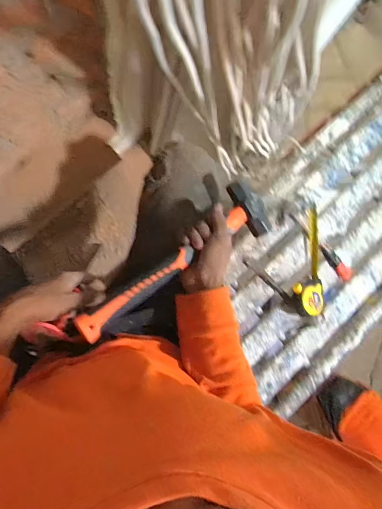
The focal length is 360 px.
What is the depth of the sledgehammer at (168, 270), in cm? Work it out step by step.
Opposite edges: (72, 320), (262, 200)
Actual span across the line of sight ≈ 34.3 cm
Span in pixels = √((262 − 72)² + (320 − 200)²) = 225 px
Distance = focal length × actual span / span in pixels = 360 × 34.3 / 225 = 54.9 cm
